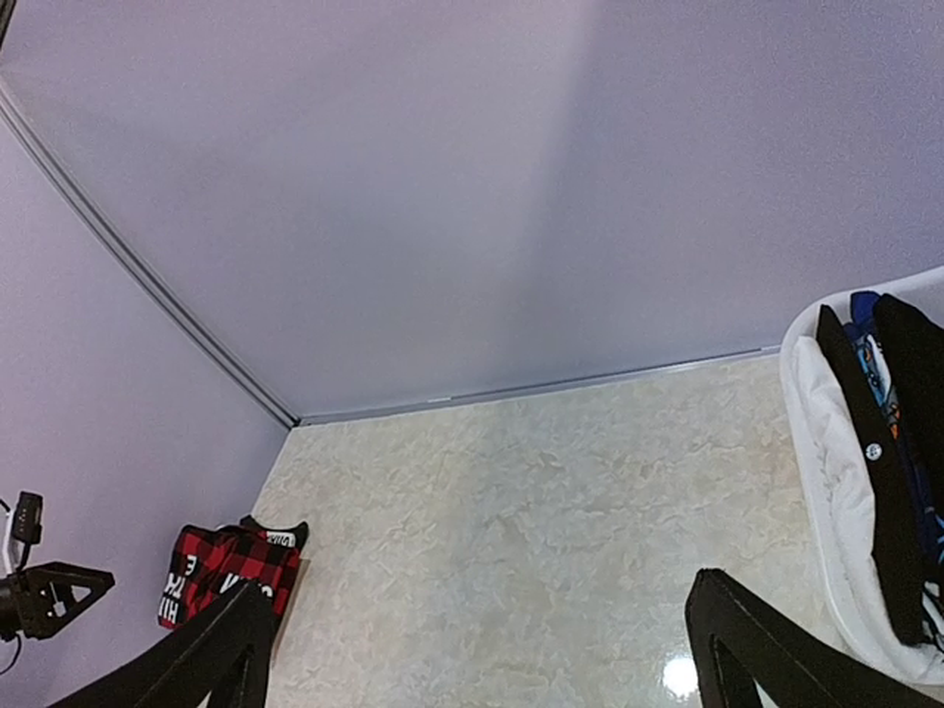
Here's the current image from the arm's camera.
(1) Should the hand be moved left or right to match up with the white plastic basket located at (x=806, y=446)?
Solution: Right
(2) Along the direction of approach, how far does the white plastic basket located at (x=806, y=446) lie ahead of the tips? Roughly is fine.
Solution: 19 cm
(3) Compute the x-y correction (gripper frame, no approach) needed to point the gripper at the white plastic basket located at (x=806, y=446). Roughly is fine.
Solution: 25 cm right and 11 cm down
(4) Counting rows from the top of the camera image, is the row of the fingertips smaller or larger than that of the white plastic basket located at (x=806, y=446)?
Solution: Larger
